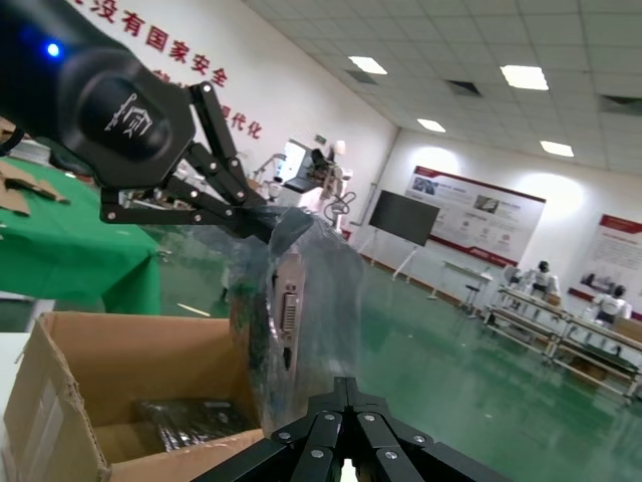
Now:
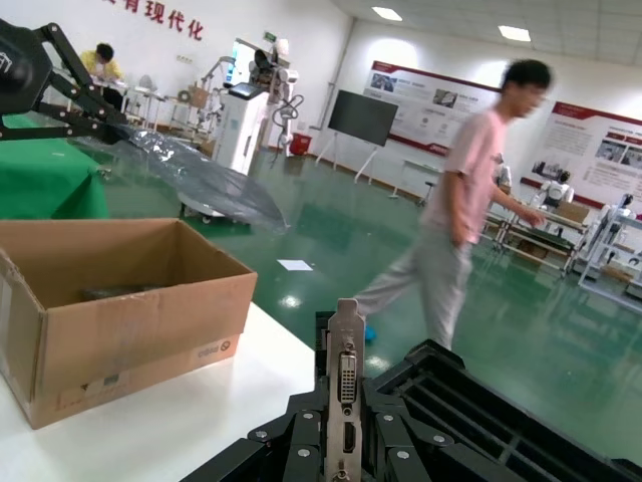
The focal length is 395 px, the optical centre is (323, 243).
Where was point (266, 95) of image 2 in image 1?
[319, 190]
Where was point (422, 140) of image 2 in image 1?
[463, 242]
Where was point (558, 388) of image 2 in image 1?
out of view
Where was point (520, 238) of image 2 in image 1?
[573, 354]
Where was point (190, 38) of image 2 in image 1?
[248, 136]
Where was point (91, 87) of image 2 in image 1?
[234, 163]
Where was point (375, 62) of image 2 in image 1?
[417, 167]
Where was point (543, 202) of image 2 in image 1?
[596, 316]
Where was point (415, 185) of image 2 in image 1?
[455, 287]
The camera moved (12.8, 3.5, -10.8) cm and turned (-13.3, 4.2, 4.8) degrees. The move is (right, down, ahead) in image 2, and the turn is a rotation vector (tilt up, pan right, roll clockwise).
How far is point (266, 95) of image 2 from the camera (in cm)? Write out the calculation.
Same point in image 1: (319, 190)
Lens distortion: small
Corrected for the turn = (319, 190) rotated by (13.3, -4.2, -4.8) degrees = (280, 93)
Shift in x = 280 − 266 = 14 px
Pixels from centre = 280 − 323 = -43 px
Depth = (focal length × move right − pixels from centre × move ahead) / shift = (395 × 12.8 − (-43) × (-10.8)) / 14 = (5056 − 464.4) / 14 = 4591.6 / 14 = 328.0 cm
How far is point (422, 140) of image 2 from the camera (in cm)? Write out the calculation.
Same point in image 1: (463, 242)
Lens distortion: small
Corrected for the turn = (463, 242) rotated by (13.3, -4.2, -4.8) degrees = (430, 139)
Shift in x = 430 − 422 = 8 px, too small to triangulate
Depth ≈ 718.3 cm
